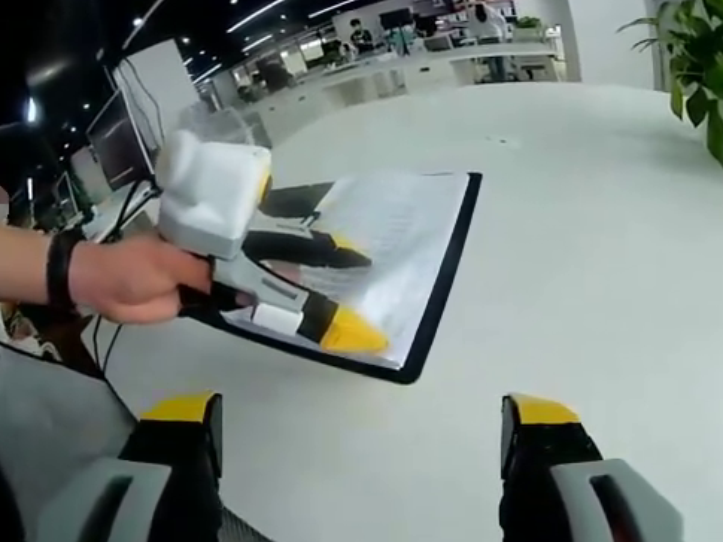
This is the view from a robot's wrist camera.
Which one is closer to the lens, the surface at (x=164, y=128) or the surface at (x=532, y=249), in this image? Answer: The surface at (x=532, y=249)
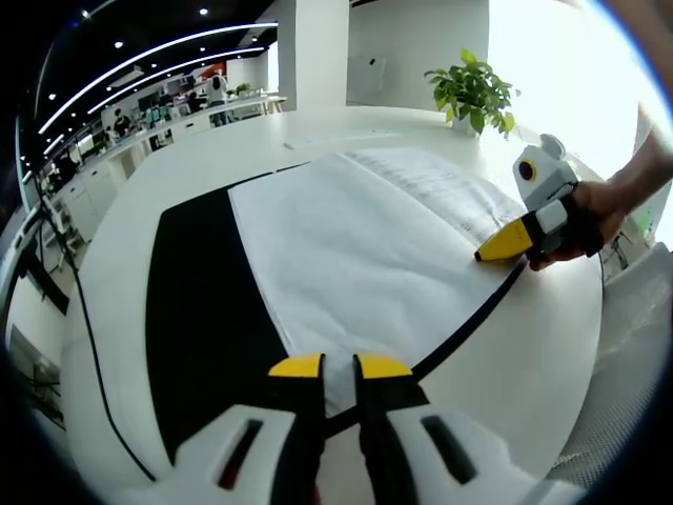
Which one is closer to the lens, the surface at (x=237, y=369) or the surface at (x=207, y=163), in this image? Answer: The surface at (x=237, y=369)
